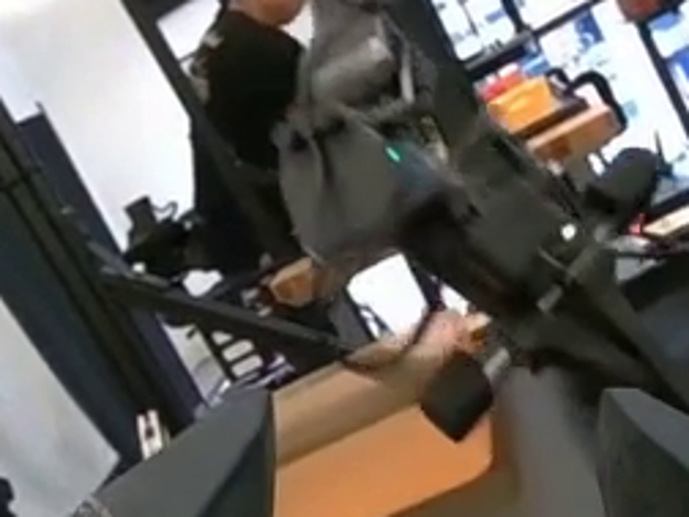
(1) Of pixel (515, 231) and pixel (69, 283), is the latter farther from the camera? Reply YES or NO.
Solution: YES
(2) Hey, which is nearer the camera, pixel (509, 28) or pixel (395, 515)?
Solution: pixel (395, 515)
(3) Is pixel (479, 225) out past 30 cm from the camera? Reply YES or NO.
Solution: YES
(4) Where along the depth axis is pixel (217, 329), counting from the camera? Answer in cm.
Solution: approximately 77.5 cm
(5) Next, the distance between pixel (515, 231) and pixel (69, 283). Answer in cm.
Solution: approximately 47.3 cm
